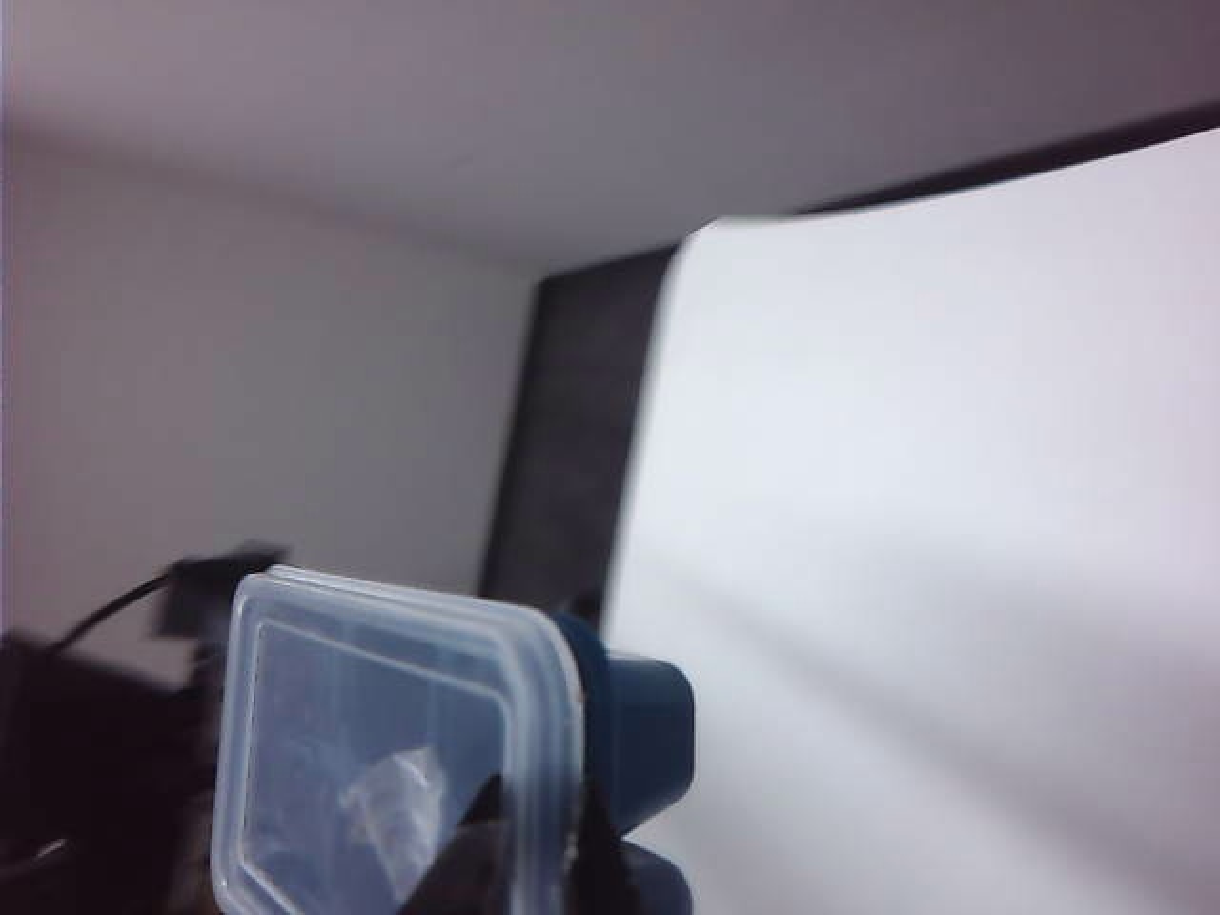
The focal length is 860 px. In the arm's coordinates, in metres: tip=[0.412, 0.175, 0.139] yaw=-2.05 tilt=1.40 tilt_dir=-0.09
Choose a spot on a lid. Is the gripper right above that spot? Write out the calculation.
Lid: at (378, 700)
Going straight down, the gripper lands: right of the image
Gap right in the image ≈ -0.046 m
Gap up in the image ≈ 0.022 m
Image right, in the arm's axes = (cos(yaw), sin(yaw)) = (cos(-2.05), sin(-2.05)) = (-0.461, -0.887)
Image up, in the arm's axes = (-sin(yaw), cos(yaw)) = (0.887, -0.461)
Move = gap right * image right + gap up * image up = -0.046 * (-0.461, -0.887) + 0.022 * (0.887, -0.461) = (0.041, 0.031) m
Goal = tip + move = (0.412, 0.175) + (0.041, 0.031) = (0.453, 0.206) m
Length of the move = sqrt(0.041^2 + 0.031^2) = 0.051 m
Lined up (within 0.02 m)? 0.051 >= 0.02, so no
